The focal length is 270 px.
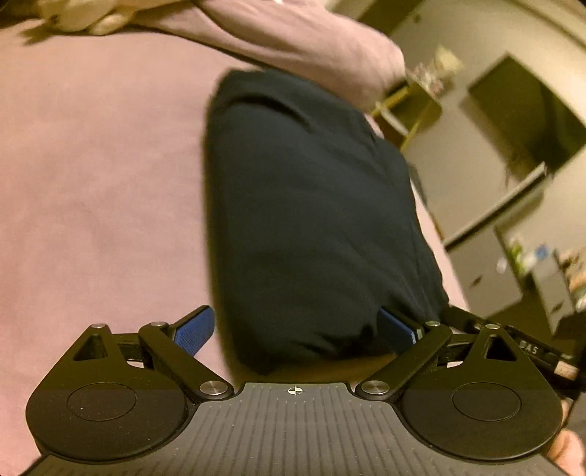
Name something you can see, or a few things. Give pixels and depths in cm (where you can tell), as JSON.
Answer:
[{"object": "yellow-legged side table", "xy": [410, 106], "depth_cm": 207.6}, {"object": "dark navy garment", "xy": [311, 220]}, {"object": "wall TV", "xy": [531, 121]}, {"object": "mauve bed", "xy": [92, 183], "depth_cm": 19.9}]

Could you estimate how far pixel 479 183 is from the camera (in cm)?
160.0

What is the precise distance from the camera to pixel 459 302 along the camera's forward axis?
44.3 cm

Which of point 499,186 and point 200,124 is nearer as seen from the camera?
point 200,124

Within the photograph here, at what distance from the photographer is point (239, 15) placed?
17.98 inches

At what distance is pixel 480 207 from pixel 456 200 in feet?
0.682

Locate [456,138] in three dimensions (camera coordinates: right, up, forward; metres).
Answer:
(1.267, 0.809, 1.752)

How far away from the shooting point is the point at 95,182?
20.2 centimetres

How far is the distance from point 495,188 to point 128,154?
2031 millimetres

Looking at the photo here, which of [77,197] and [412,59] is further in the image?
[412,59]

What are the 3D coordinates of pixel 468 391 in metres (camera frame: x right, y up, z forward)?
(0.044, -0.038, 0.051)

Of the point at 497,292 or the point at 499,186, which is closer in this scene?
the point at 497,292

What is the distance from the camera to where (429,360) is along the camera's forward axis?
2.82 inches

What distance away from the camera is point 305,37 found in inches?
20.62

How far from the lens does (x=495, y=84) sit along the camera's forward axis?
1.362 metres

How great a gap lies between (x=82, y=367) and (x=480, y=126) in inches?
90.07

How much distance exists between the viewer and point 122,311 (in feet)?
0.556

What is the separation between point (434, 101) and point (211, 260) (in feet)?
7.646
